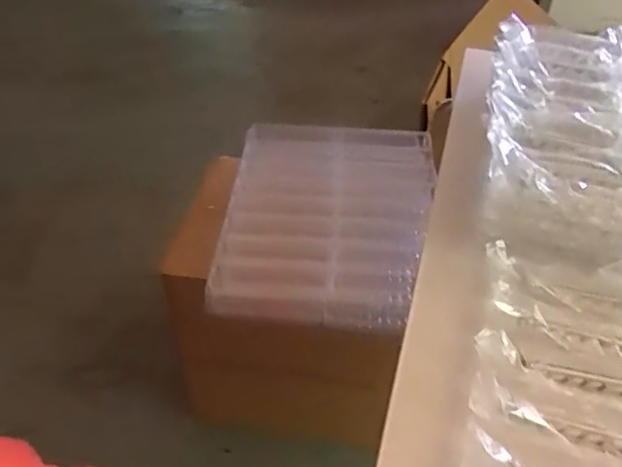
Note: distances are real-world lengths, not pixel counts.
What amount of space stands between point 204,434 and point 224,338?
23.0cm

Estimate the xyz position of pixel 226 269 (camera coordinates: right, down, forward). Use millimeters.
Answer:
(-122, 51, 821)

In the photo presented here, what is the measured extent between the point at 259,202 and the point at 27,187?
1.241 m

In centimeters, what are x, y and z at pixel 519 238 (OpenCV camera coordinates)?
(22.0, 0.5, 59.2)

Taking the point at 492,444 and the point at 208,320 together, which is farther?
the point at 208,320

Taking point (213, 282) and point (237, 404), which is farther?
point (237, 404)

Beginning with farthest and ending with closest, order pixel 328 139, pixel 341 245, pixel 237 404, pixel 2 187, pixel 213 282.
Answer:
pixel 2 187
pixel 237 404
pixel 328 139
pixel 341 245
pixel 213 282

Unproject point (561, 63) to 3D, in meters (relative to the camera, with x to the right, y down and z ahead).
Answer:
(0.341, -0.231, 0.763)

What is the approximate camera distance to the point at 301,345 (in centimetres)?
109.4

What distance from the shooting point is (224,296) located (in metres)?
0.765

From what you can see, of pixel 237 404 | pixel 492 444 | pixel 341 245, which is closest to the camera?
pixel 492 444

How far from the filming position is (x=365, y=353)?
42.48 inches

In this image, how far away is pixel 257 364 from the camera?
3.702ft

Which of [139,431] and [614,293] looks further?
[139,431]

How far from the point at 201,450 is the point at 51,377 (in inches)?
17.93

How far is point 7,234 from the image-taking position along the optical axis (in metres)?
1.823

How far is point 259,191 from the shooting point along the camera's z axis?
3.033ft

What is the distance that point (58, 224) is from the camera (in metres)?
1.814

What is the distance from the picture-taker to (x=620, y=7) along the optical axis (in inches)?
65.51

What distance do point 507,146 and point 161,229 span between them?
56.07 inches

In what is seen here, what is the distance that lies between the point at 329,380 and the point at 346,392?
0.041m

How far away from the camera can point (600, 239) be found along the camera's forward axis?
1.821 feet

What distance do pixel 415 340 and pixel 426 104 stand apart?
1.036 m
